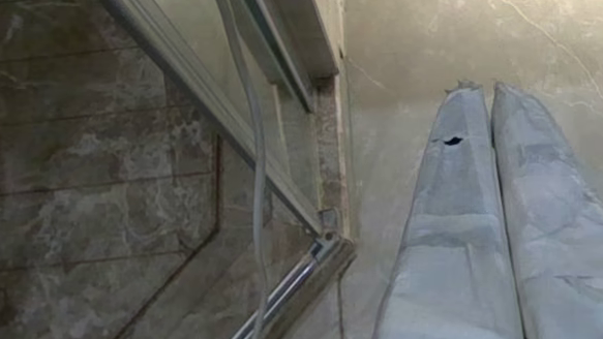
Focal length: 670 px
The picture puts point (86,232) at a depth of 28.4 inches.
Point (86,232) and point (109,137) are 4.0 inches apart.
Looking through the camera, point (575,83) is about 27.0 inches away.
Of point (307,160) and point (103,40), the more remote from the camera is point (103,40).
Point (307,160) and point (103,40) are 11.3 inches apart.
